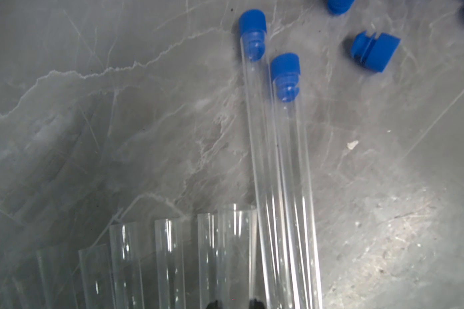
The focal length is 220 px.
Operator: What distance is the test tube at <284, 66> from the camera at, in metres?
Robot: 0.118 m from the camera.
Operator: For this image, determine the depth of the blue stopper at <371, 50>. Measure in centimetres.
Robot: Close to 11.3 cm.
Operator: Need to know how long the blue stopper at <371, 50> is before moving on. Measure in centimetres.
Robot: Somewhere around 2.0 cm.
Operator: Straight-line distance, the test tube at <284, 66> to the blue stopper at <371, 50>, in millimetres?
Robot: 44 mm or so.
